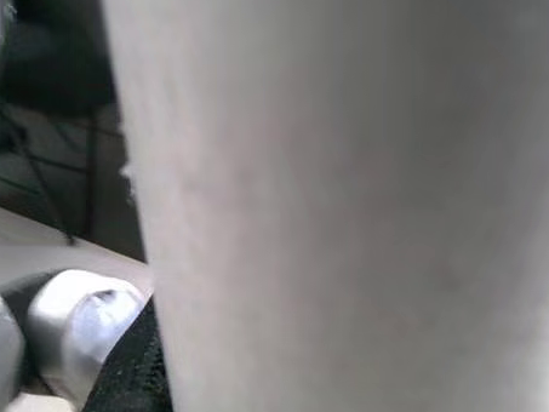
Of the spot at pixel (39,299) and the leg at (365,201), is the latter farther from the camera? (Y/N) N
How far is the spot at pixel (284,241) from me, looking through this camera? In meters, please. 0.050 m
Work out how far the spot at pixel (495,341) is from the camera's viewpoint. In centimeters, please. 5.3 cm
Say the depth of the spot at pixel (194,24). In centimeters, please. 4.5 cm
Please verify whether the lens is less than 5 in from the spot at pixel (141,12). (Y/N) Y
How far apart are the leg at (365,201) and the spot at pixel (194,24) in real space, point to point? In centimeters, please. 2.3 cm
